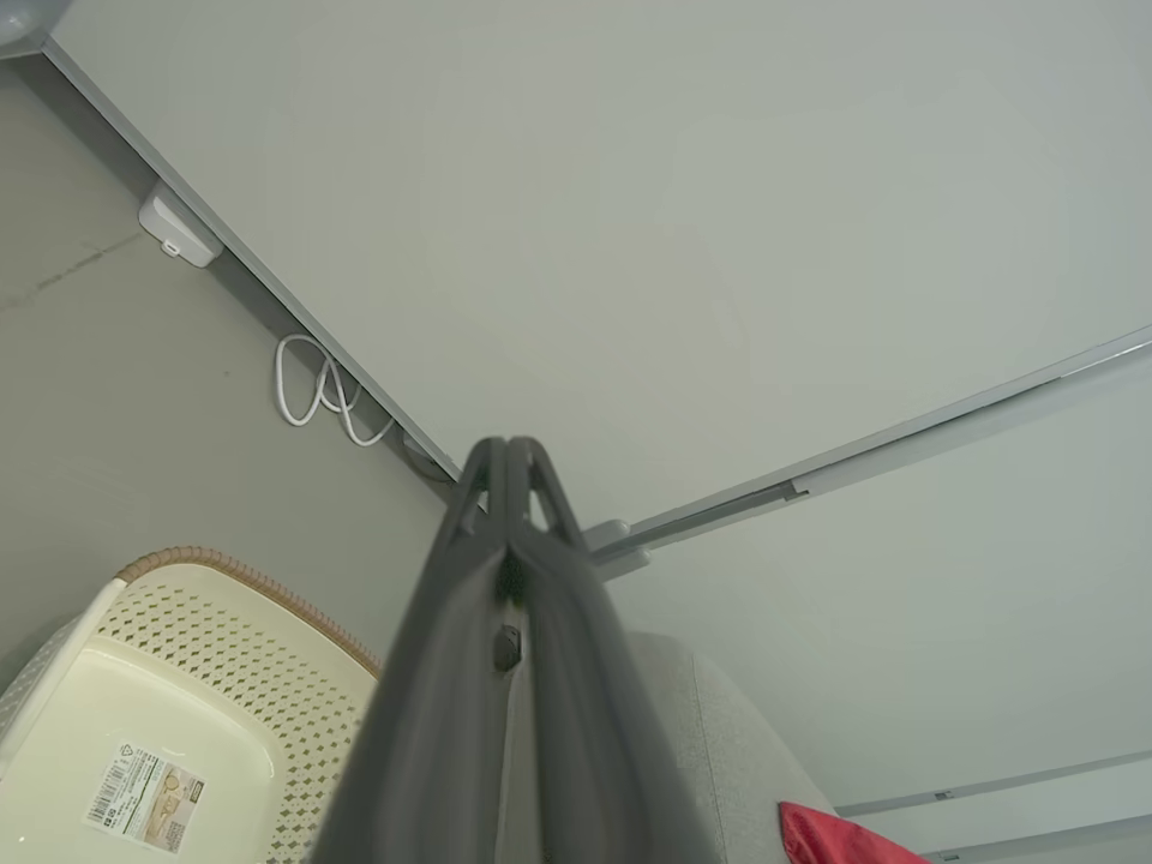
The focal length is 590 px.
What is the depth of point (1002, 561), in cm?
90.1
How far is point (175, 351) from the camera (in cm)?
64.8
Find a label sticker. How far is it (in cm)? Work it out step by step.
Pixel: (147, 796)
Opposite edges: (102, 780), (190, 819)
Size in the image = √((190 − 102)² + (819 − 780)²) = 96 px
Physical size ≈ 7.5 cm
Depth = focal length × physical size ÷ size in the image = 590 × 7.5 ÷ 96 = 46.1 cm
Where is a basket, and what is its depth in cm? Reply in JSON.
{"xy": [157, 748], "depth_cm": 45.8}
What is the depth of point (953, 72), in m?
0.54
